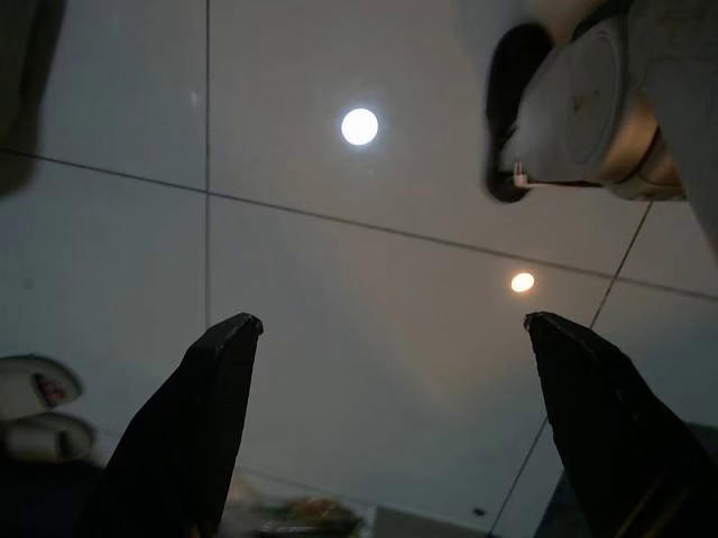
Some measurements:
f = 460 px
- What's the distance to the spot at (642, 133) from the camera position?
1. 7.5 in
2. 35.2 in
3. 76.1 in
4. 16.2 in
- 1
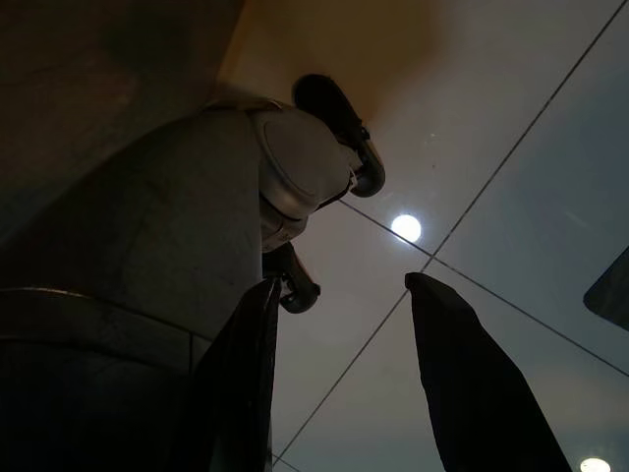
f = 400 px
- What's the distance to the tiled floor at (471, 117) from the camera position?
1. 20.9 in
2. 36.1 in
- 1
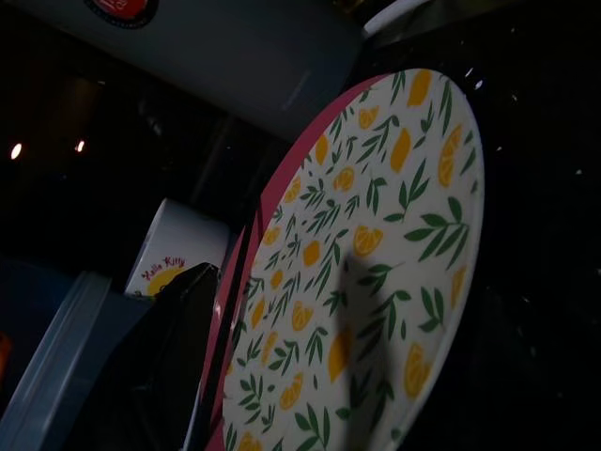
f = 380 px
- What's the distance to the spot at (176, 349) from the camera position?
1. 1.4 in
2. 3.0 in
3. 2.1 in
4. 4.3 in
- 2
